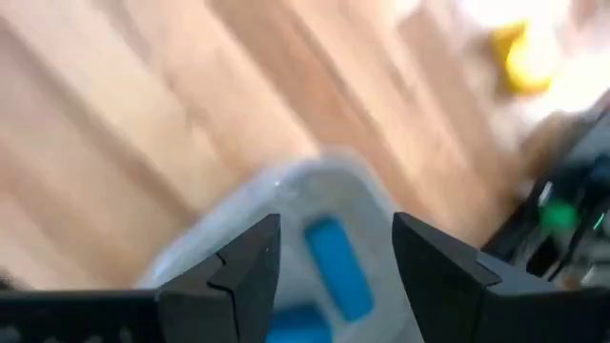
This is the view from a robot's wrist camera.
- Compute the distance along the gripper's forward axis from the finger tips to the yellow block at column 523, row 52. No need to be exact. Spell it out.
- seventeen centimetres
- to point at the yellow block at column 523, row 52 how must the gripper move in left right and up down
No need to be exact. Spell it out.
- sixteen centimetres right; six centimetres up
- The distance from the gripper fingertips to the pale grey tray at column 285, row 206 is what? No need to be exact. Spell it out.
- eleven centimetres
